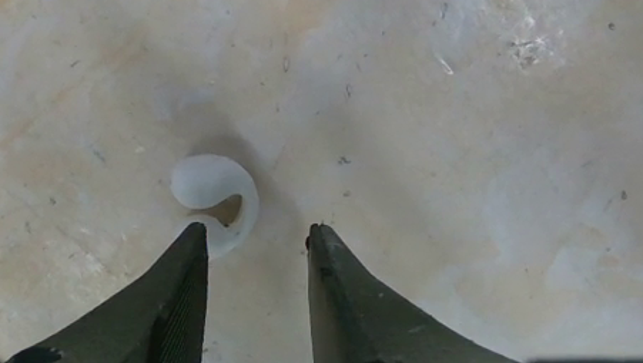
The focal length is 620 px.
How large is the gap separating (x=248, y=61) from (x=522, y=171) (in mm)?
76

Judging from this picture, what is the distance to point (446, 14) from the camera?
157 mm

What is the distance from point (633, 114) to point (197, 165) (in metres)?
0.112

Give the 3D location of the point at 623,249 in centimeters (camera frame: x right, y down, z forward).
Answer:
(7.8, 1.8, 16.9)

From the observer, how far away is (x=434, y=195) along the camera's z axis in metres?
0.166

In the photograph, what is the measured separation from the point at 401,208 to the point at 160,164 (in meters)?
0.066

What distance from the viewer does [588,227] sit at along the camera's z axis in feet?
0.550

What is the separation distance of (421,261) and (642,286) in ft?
0.189

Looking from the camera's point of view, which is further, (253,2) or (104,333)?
(253,2)

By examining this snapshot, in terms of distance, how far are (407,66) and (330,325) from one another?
0.078m

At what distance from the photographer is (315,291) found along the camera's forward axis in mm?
131

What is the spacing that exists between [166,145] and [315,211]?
0.044 meters

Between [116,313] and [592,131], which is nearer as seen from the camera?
[116,313]

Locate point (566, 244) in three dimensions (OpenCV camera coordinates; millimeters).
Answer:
(64, 16, 169)

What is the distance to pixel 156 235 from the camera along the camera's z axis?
6.66 inches

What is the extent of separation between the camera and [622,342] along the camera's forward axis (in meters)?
0.174

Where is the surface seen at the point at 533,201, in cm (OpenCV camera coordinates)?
(5.5, 0.5, 16.7)

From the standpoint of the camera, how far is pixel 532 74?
16.0 centimetres

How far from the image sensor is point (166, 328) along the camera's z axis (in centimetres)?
8.4

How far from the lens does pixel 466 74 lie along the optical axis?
160 millimetres

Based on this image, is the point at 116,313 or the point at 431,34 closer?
the point at 116,313
